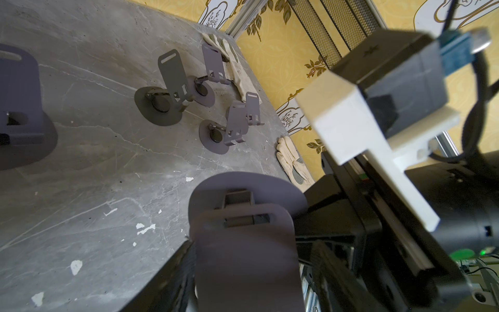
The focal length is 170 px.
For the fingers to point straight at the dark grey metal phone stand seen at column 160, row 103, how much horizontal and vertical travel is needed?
17.4 cm left / 1.4 cm up
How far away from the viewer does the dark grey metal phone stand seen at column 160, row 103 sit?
33.6 cm
